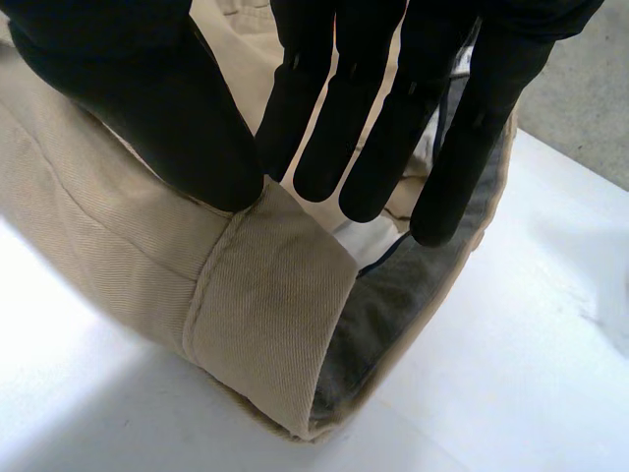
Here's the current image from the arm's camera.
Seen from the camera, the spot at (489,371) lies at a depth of 7 inches.
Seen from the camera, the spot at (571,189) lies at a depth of 16 inches.
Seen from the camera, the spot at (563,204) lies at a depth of 14 inches.
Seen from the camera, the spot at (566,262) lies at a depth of 11 inches.
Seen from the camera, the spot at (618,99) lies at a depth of 19 inches.
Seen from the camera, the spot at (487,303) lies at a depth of 9 inches.
